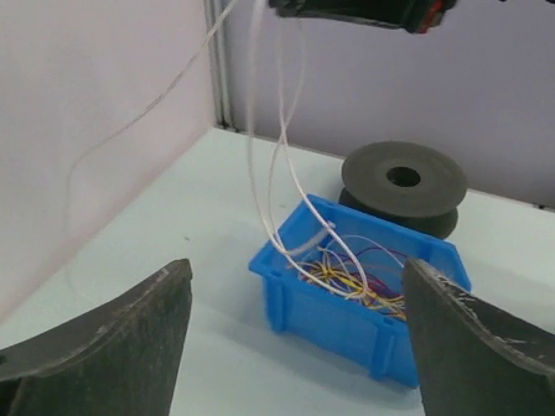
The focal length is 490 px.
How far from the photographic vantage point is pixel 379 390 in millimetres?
559

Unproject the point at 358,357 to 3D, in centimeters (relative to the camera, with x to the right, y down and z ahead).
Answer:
(9.7, 17.8, 57.2)

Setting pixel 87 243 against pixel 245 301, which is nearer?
pixel 245 301

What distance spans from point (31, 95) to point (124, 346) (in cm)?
60.9

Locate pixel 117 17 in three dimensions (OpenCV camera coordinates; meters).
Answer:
(-0.231, -0.274, 0.708)

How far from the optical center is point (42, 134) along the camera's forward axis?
64.1 centimetres

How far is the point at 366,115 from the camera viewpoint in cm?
91.7

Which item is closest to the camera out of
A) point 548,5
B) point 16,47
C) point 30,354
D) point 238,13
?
point 30,354

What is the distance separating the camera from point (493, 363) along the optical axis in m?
0.077

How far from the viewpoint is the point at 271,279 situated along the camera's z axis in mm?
554

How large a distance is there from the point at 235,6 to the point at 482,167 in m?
0.545

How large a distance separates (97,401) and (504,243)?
30.19 inches

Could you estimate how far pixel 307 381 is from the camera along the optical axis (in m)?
0.569

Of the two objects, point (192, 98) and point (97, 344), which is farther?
point (192, 98)

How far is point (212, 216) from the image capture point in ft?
2.625

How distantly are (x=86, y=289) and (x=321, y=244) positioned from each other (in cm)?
33.4

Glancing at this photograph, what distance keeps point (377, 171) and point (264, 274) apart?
31.1 cm

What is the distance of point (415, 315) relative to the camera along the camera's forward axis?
128 millimetres

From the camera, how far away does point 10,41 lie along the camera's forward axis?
1.861ft

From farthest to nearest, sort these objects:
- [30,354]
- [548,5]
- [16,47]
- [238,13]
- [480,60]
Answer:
[238,13], [480,60], [548,5], [16,47], [30,354]

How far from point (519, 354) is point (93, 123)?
2.391 ft

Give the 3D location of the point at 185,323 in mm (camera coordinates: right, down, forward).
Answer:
(-27, 34, 142)

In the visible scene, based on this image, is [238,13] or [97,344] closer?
[97,344]
